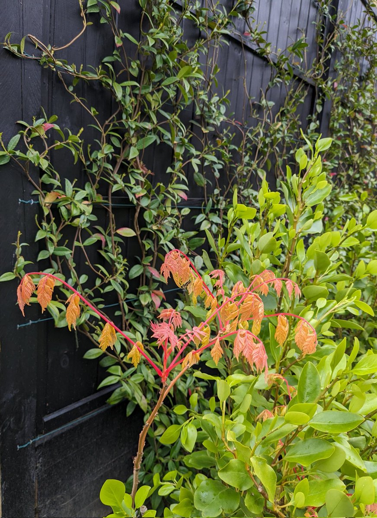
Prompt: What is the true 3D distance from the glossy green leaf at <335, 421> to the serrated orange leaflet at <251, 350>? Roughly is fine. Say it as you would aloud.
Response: sixteen centimetres

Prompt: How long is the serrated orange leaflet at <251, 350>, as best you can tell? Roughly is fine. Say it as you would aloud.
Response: eight centimetres

